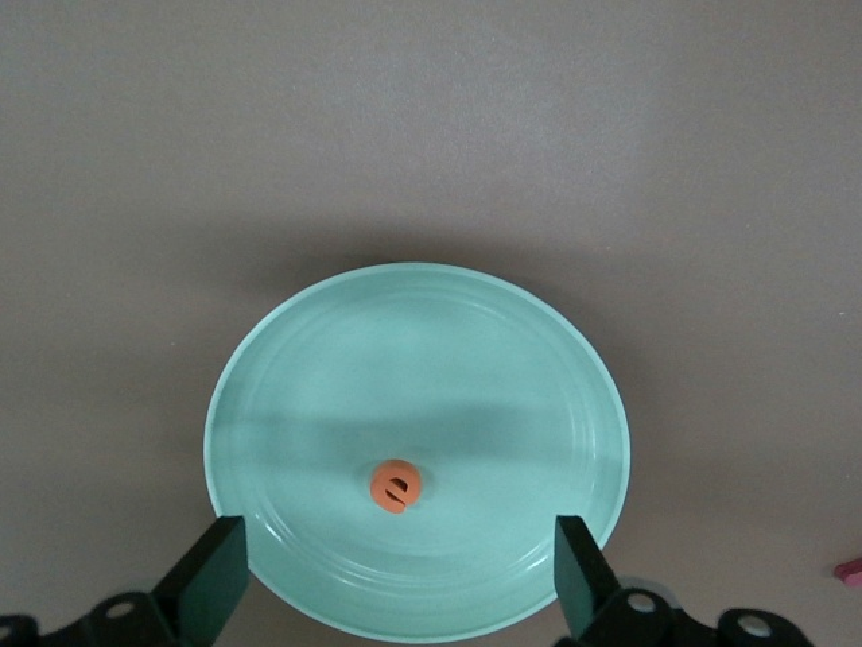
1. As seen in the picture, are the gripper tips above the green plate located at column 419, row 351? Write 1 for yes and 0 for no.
0
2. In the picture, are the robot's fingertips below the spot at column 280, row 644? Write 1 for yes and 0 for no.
0
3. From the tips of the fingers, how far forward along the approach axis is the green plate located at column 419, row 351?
Approximately 89 mm
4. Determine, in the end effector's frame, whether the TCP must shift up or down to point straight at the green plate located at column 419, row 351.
Up
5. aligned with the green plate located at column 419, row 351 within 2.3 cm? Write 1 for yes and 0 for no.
0
